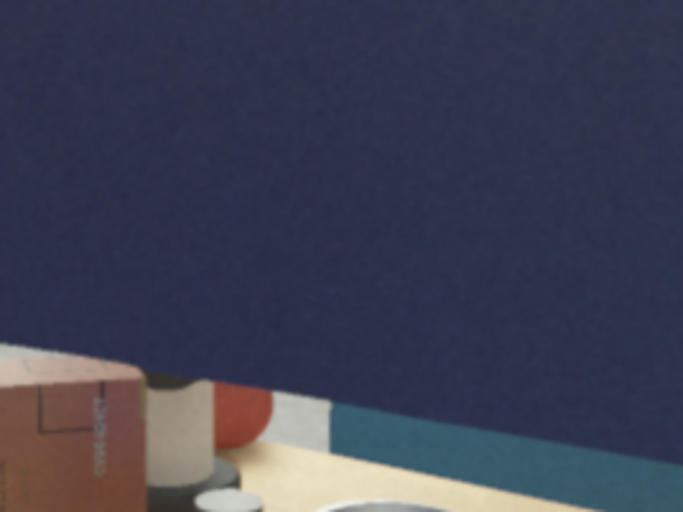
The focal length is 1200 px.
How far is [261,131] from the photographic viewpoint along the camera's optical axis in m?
0.35

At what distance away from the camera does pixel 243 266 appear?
358 mm

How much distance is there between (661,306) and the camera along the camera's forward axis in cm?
29.8

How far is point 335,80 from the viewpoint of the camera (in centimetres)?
33.7

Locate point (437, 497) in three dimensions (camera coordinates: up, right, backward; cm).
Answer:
(-18.8, 7.4, -94.0)

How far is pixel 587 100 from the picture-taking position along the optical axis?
0.30 metres

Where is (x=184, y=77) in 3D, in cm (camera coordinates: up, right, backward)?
(5.4, -4.7, -36.2)

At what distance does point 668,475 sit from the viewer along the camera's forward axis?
119.1 cm

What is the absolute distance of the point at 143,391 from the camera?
65.3 centimetres

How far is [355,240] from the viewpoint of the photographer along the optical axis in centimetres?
33.8

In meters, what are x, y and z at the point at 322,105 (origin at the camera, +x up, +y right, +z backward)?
(0.042, -0.006, -0.340)

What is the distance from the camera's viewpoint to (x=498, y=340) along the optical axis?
0.32m
